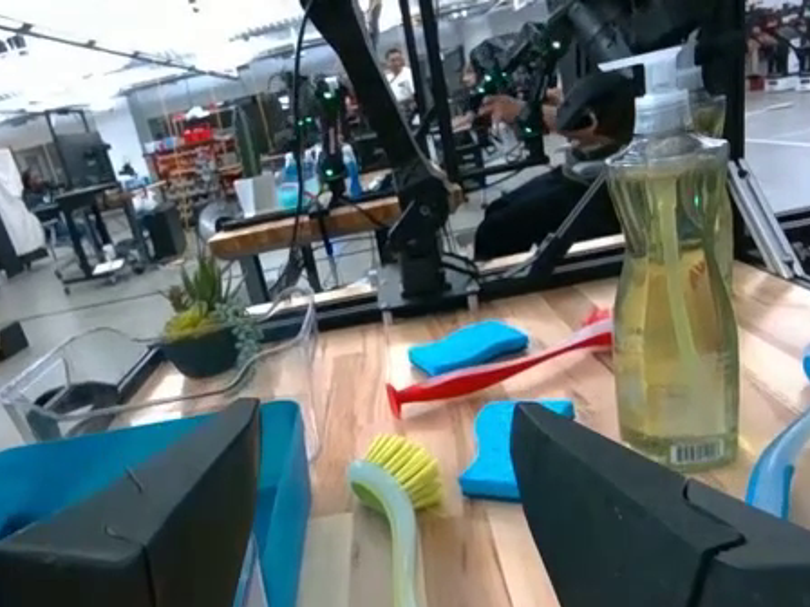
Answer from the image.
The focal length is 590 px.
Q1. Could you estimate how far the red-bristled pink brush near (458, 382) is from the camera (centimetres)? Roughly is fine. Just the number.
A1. 53

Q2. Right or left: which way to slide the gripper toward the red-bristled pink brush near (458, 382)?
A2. right

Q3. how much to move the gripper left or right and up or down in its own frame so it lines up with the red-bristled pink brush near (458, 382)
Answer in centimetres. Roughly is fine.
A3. right by 9, down by 17

